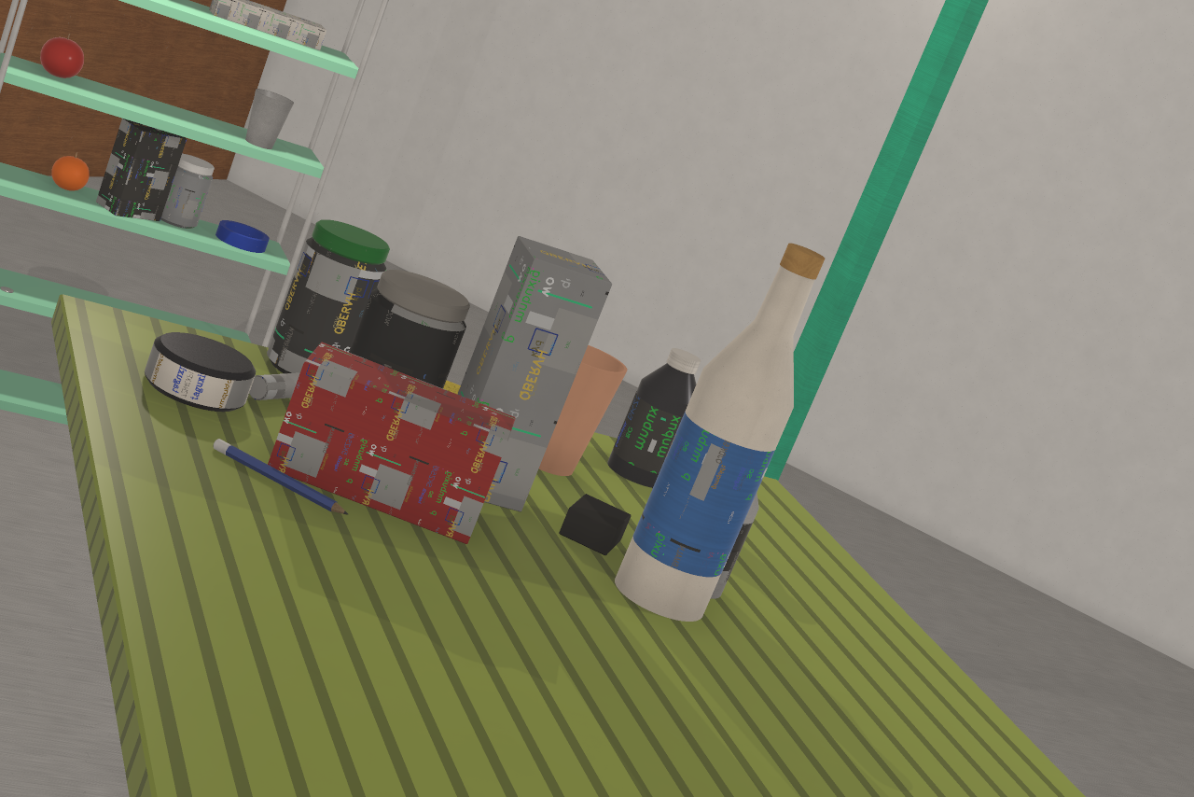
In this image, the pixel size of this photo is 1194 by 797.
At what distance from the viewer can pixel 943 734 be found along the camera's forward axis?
1.404 metres

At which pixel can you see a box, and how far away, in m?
(391, 441), 1.380 m

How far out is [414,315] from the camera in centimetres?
146.0

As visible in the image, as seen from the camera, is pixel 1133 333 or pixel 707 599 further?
pixel 1133 333

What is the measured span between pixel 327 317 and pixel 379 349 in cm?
14.4

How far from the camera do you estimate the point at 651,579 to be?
1410 millimetres

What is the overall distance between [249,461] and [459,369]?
322.0 cm

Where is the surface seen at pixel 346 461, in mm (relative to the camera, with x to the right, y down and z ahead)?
(-191, 48, 1385)

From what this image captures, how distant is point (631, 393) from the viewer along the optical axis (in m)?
5.012

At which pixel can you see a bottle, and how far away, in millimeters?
(654, 419), 1694 millimeters

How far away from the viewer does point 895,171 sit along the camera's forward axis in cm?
336.2

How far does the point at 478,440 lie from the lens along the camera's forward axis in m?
1.377

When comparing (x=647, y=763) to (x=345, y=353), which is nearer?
(x=647, y=763)

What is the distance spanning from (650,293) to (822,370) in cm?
162.5

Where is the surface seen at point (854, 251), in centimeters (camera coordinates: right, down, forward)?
(48.5, -27.6, 342.0)

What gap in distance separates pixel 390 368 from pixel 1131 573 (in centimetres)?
351.9

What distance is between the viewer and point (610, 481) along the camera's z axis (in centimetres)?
168.7

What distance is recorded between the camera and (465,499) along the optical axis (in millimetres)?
1389

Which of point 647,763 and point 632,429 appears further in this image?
point 632,429
